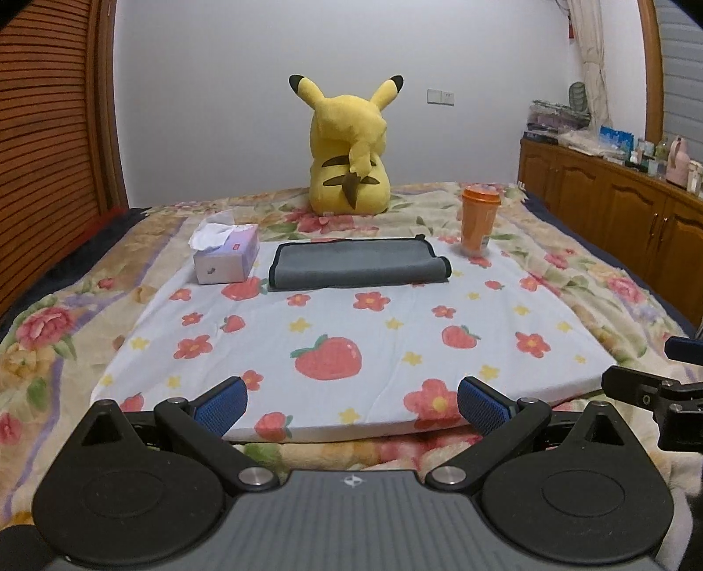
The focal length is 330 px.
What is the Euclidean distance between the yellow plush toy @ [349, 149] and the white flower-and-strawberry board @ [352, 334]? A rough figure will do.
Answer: 0.58 m.
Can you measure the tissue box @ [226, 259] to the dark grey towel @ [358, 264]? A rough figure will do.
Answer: 0.22 m.
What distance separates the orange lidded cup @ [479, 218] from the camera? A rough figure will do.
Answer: 0.57 m.
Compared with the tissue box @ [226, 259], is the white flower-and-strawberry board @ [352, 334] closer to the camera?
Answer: Yes.
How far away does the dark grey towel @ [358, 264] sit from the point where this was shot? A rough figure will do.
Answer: 0.54 m.
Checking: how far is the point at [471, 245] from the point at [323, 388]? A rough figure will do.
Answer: 0.43 m.
